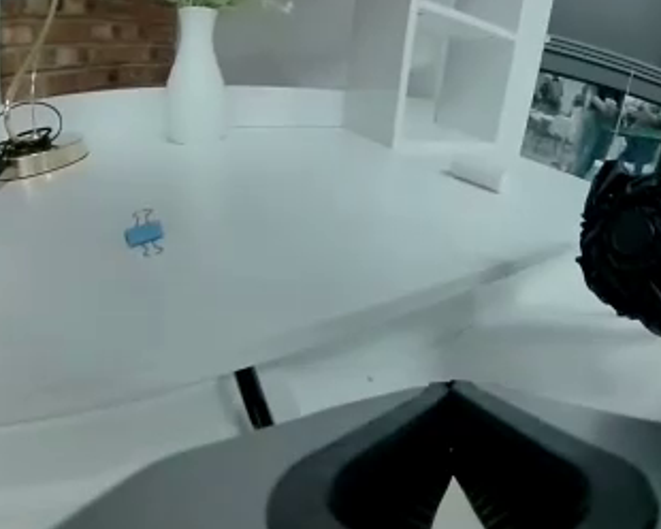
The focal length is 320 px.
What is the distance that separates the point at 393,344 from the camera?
0.284 m

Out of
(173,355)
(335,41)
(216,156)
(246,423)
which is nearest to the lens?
(173,355)

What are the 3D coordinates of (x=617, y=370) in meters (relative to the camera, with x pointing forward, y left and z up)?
(0.253, -0.296, -0.130)

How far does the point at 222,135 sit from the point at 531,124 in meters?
1.168

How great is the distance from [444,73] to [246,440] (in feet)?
2.784

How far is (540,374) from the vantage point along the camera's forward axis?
0.272 metres

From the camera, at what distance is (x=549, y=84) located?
92.2cm

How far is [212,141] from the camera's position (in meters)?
0.503

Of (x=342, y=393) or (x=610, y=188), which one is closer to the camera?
(x=610, y=188)

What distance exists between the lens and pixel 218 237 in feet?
0.810

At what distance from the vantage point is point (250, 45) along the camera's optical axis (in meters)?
0.836

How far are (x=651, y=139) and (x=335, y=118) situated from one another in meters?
1.414

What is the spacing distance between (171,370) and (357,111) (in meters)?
0.594

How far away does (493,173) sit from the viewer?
343 millimetres

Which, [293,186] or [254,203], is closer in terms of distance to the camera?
[254,203]

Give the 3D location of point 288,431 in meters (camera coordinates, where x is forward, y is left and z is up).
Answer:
(0.087, 0.013, -0.045)

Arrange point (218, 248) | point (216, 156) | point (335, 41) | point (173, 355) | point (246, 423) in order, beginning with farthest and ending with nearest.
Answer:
point (335, 41), point (216, 156), point (218, 248), point (246, 423), point (173, 355)

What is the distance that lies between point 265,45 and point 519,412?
102.8 cm

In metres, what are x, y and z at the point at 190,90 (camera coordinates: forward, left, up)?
(0.450, 0.221, 0.245)

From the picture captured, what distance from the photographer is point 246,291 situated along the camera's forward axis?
193 mm

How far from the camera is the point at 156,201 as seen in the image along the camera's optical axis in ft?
0.992

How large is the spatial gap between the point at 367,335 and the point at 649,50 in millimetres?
1502
